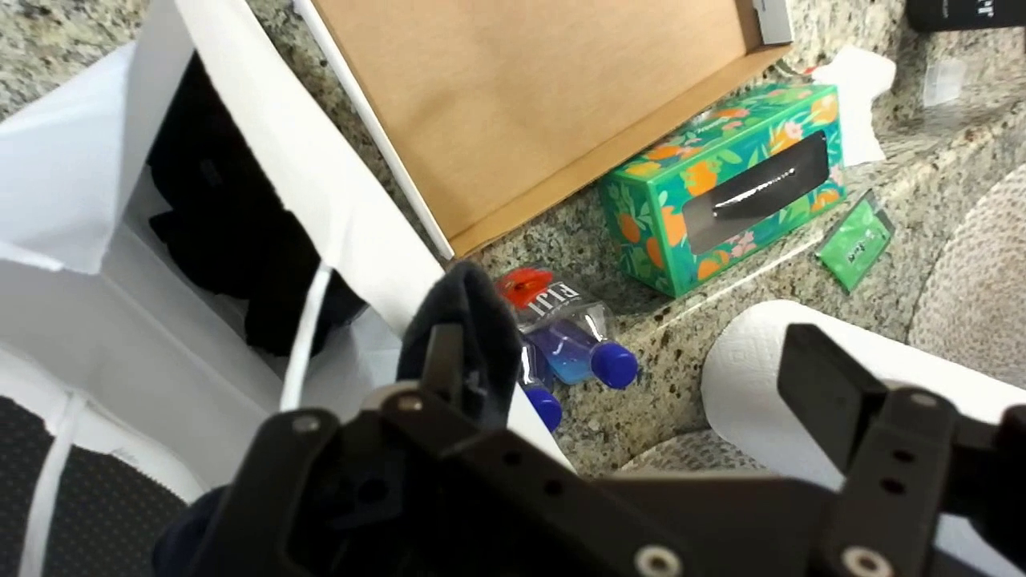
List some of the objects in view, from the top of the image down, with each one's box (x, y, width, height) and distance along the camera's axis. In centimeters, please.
cardboard box: [296, 0, 495, 256]; 50.8 cm
white crumpled tissue: [811, 46, 85, 121]; 66.4 cm
green floral box: [600, 84, 245, 213]; 52.9 cm
green packet: [817, 192, 78, 101]; 58.1 cm
plastic water bottle: [497, 266, 141, 123]; 46.4 cm
paper towel roll: [701, 301, 325, 276]; 51.7 cm
plastic water bottle: [518, 341, 45, 91]; 43.9 cm

